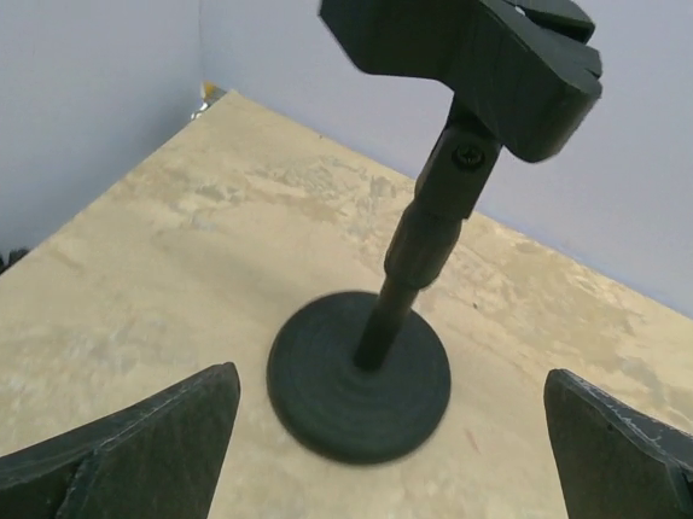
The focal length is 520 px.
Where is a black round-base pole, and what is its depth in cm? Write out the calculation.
Position in the image: (361, 415)
Endpoints: (274, 342), (442, 416)
Apparent size = √((442 − 274)² + (416 − 342)²) = 184 px
Physical size ≈ 10.7 cm
Distance = focal length × physical size / apparent size = 520 × 10.7 / 184 = 30.2 cm
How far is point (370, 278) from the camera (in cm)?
36.3
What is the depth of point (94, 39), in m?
0.304
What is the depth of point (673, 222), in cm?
38.1
